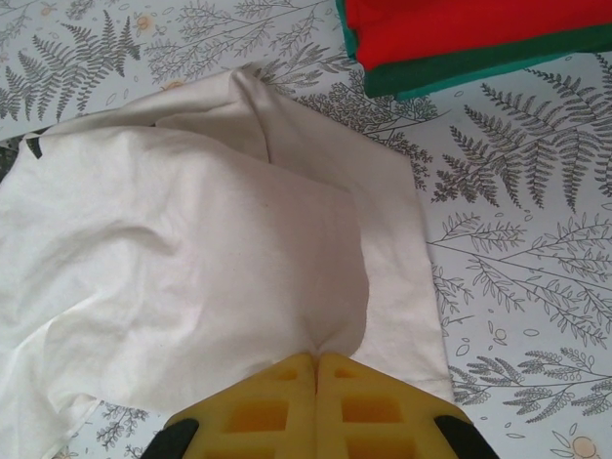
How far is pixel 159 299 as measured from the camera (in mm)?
197

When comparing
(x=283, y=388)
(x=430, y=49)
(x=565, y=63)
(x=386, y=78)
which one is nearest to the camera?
(x=283, y=388)

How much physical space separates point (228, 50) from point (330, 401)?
0.300 meters

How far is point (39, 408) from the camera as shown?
24.9 cm

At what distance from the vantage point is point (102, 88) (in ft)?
1.048

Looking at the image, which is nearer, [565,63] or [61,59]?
[565,63]

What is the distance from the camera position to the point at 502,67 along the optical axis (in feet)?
0.751

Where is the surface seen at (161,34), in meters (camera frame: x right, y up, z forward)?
(-0.122, 0.165, 0.321)

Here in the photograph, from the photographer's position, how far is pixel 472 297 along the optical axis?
226 mm

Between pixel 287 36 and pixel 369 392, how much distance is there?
0.950ft

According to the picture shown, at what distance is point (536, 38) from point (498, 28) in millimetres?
30

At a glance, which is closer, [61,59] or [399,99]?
[399,99]

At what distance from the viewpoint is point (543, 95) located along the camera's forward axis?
246 mm

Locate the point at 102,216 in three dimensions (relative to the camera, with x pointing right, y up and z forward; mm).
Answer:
(-118, 8, 220)

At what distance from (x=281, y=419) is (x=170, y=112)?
263mm

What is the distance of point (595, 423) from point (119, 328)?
0.868ft

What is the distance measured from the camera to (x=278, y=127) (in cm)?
26.7

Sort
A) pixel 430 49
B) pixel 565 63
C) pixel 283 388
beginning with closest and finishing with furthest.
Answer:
pixel 283 388 → pixel 430 49 → pixel 565 63

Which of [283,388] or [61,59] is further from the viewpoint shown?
[61,59]

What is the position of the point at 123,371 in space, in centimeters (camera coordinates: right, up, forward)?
(-10.2, -8.0, 21.3)

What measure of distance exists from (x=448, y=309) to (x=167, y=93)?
0.249 m

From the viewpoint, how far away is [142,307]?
0.204m

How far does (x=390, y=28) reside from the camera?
193 mm
